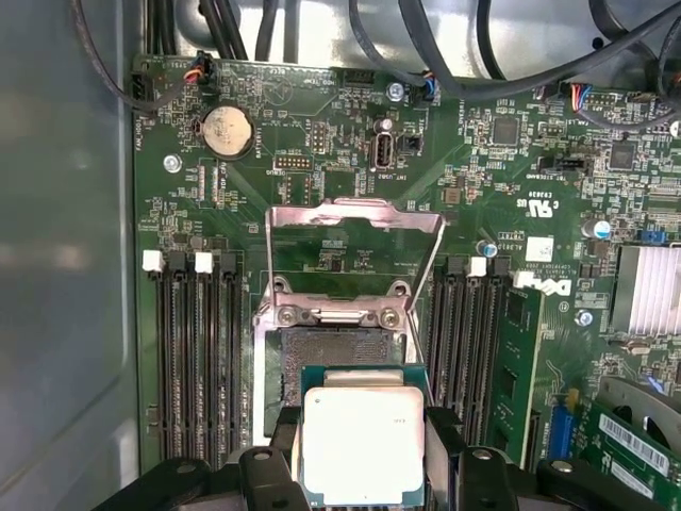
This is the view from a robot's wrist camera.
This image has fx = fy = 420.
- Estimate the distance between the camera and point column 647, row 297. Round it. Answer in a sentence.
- The z-distance from the camera to point column 647, row 297 is 19 cm.
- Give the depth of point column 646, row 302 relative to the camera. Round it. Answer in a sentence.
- The camera is separated from point column 646, row 302 by 19 cm.
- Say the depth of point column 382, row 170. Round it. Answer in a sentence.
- The distance from the camera to point column 382, row 170 comes out to 19 cm.
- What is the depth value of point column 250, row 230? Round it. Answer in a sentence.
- By my estimate, point column 250, row 230 is 19 cm from the camera.
